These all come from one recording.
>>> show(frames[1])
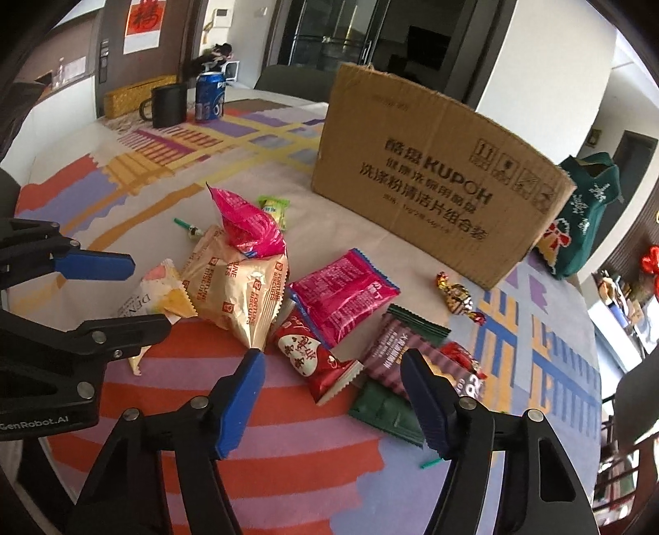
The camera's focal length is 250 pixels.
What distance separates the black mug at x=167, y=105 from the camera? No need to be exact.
33 cm
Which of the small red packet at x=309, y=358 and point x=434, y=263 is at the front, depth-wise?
the small red packet at x=309, y=358
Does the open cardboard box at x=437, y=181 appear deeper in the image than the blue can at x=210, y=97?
no
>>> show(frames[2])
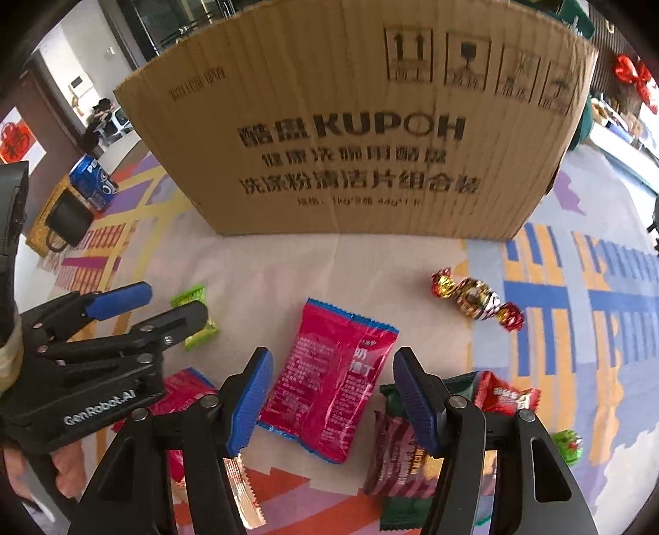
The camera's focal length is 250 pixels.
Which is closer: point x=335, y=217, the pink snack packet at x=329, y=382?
the pink snack packet at x=329, y=382
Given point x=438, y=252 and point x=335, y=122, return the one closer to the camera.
point x=335, y=122
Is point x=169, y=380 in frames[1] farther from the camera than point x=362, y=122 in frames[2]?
yes
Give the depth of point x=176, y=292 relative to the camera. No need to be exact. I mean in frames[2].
18 cm
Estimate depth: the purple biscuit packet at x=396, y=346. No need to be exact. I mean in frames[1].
15 cm
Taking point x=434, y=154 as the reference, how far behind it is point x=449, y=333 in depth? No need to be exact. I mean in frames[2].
3 cm
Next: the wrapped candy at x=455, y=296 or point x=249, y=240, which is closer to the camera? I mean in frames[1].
point x=249, y=240
